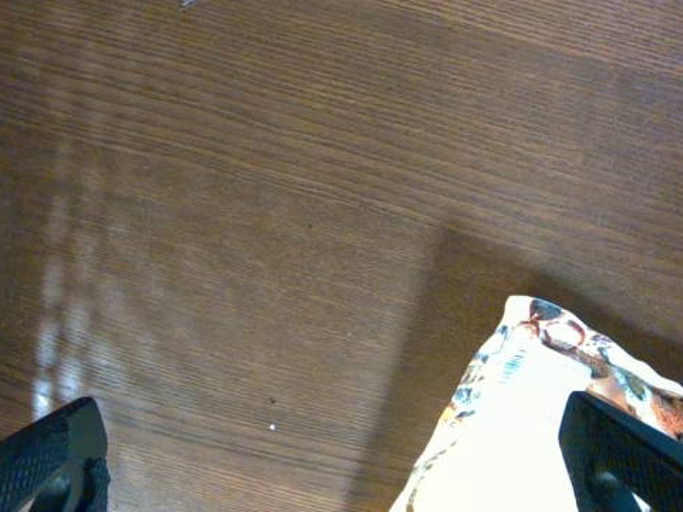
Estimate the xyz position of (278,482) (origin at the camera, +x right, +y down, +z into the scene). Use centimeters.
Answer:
(-3.9, 14.0, 28.2)

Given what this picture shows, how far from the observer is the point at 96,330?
0.890 feet

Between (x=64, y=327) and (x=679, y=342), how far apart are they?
0.36 meters

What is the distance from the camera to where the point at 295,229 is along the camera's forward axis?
0.26 m

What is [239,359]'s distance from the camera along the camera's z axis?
0.27m

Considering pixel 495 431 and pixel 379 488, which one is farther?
pixel 379 488

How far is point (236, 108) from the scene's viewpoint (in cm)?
24.9

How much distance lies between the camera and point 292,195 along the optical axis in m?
0.26

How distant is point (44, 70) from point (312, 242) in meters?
0.17

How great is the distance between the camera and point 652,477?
70 millimetres

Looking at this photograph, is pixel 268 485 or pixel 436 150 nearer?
pixel 436 150

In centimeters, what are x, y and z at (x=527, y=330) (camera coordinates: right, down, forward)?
(9.5, 3.8, 23.8)

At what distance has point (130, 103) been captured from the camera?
0.25 m

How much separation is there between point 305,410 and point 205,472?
76 millimetres

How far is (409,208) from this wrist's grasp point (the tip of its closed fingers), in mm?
174

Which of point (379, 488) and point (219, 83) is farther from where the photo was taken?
point (379, 488)

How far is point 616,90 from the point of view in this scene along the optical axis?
24.1 cm

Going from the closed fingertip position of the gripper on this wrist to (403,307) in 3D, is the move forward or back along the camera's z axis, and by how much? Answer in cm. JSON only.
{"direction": "forward", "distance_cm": 16.7}

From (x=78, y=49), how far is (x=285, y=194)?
0.448ft

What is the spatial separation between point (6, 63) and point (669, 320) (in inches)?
15.53

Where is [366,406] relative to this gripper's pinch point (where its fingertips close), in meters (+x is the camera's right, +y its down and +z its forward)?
(0.017, 0.055, 0.177)

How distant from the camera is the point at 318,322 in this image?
26.5cm

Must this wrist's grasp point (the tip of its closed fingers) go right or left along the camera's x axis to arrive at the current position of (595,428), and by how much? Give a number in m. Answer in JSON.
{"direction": "right", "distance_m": 0.049}

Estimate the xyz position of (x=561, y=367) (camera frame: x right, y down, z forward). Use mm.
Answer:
(115, 58, 242)

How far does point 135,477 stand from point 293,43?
0.902 ft
